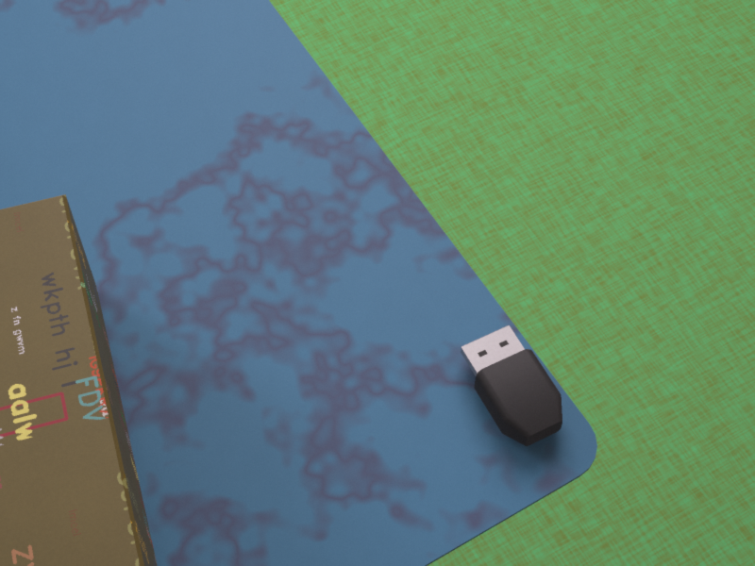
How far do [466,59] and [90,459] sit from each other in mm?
1153

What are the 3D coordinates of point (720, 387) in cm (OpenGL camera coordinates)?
(31.0, -9.4, -117.6)

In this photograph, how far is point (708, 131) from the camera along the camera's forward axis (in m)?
1.332

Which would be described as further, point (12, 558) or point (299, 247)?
point (299, 247)

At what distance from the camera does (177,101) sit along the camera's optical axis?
38.0cm

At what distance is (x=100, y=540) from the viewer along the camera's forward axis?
0.263 meters

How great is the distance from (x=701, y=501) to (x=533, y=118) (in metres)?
0.436

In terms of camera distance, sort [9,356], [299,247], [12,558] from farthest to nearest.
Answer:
1. [299,247]
2. [9,356]
3. [12,558]

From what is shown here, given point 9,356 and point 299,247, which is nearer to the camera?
point 9,356

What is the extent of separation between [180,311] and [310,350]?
36 millimetres

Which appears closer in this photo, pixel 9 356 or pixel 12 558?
pixel 12 558

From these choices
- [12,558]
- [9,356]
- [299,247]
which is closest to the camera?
[12,558]

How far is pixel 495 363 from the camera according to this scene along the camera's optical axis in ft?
1.063

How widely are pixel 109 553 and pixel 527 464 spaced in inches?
4.25

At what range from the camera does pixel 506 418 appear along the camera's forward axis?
1.039 ft

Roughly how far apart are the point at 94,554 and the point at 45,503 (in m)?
0.016

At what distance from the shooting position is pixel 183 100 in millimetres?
381

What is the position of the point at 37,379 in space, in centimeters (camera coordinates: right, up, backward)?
(-7.4, -2.1, -28.3)

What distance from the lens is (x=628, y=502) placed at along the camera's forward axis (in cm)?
111.7

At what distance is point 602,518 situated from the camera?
1.109 meters

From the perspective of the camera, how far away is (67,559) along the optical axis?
26.1 cm

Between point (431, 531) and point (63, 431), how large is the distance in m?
0.091

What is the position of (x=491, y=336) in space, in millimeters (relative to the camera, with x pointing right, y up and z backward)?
(29, -14, -331)
